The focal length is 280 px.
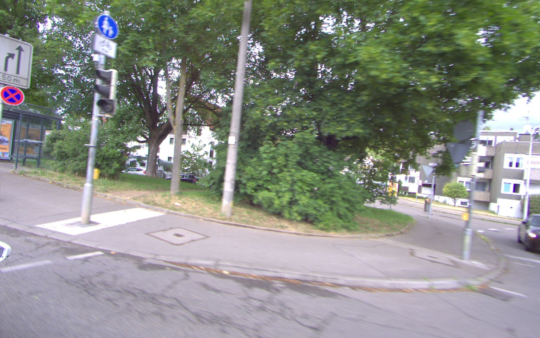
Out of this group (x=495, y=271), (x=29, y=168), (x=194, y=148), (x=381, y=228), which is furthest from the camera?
(x=194, y=148)

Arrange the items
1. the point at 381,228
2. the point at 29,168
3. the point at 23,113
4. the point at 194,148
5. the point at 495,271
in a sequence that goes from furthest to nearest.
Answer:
the point at 194,148, the point at 29,168, the point at 23,113, the point at 381,228, the point at 495,271

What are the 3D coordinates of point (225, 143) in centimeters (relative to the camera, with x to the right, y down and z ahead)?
(-151, -105, 918)

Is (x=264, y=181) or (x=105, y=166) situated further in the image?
(x=105, y=166)

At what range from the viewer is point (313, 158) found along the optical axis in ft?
28.5

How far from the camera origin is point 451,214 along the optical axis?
91.5ft

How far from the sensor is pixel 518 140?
37.3 metres

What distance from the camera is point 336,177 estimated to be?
8.61m

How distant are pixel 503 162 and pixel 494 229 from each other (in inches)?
692

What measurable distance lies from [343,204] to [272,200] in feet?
7.38

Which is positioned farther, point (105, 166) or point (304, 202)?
point (105, 166)

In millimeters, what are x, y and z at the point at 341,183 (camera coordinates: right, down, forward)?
(2071, 187, 8248)

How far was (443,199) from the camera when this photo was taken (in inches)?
1696

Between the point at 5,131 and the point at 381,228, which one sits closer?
the point at 381,228

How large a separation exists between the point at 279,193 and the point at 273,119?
2.22 meters

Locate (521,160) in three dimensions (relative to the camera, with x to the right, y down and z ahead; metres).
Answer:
(28.05, -1.68, 31.05)

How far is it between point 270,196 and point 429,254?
14.9 feet

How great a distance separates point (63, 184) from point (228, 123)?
5902 millimetres

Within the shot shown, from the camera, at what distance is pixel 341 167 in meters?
8.47

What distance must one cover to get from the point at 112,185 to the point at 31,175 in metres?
3.15

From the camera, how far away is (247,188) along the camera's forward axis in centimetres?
856

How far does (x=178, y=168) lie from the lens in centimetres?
967

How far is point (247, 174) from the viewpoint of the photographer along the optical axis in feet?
30.6
